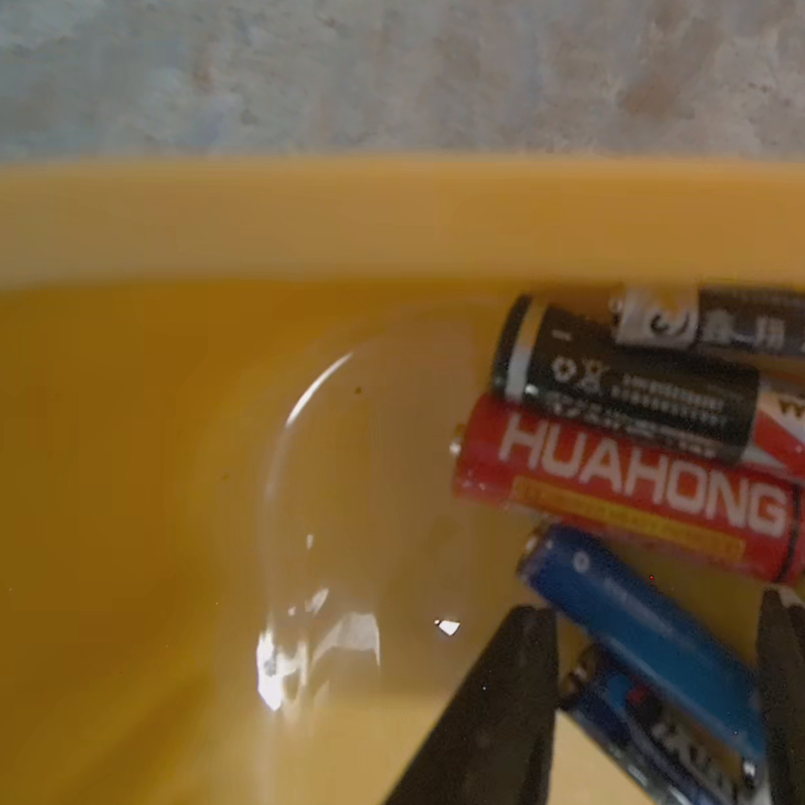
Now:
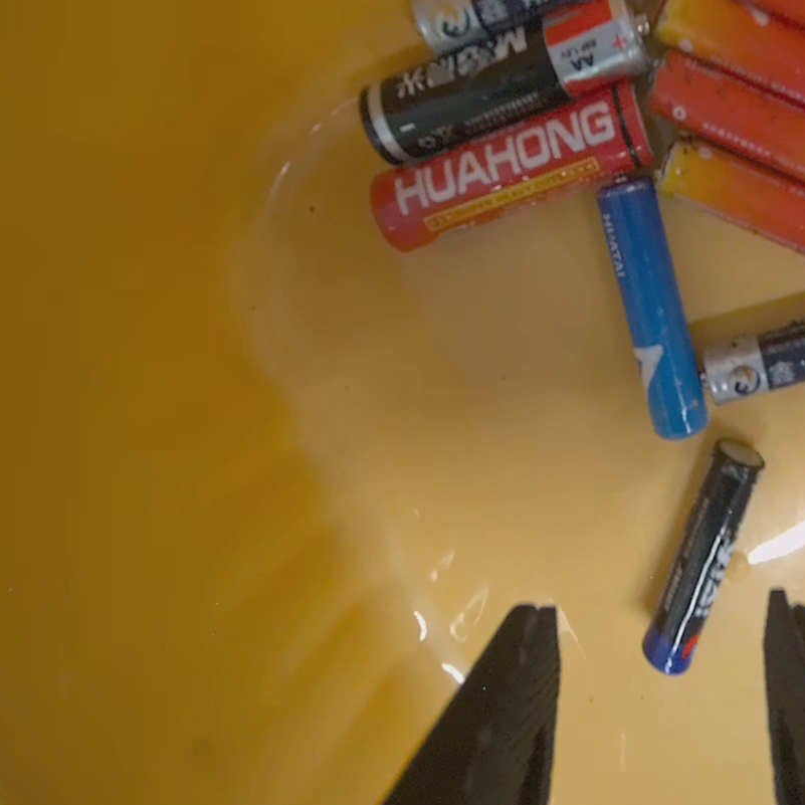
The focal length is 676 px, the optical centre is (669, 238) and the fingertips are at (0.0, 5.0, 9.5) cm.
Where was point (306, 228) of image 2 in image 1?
[340, 408]
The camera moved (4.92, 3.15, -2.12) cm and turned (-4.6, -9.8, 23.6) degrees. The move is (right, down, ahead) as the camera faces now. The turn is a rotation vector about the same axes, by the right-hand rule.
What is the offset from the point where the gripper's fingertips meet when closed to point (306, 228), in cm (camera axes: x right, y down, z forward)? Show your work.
Match in image 1: (340, 408)
Lens distortion: small
Corrected for the turn = (340, 408) rotated by (4.6, 9.8, -23.6) degrees = (551, 430)
Parallax in x = 551 - 306 = 245 px
Pixels from centre = 551 - 669 = -118 px
Depth = (focal length · move right - pixels from centre · move ahead) / parallax = (676 · 4.92 - (-118) · (-2.12)) / 245 = (3325.92 - 250.16) / 245 = 3075.76 / 245 = 12.6 cm
Right of the camera = (x - centre x) · depth / focal length = (306 - 669) · 12.6 / 676 = -6.8 cm
Down from the camera = (y - centre y) · depth / focal length = (228 - 238) · 12.6 / 676 = -0.2 cm
Offset = (right, down, depth) - fingertips = (-6.8, -0.2, 12.6) - (0.0, 5.0, 9.5) = (-6.8, -5.2, 3.1) cm
Is that point where the fingertips would close? no
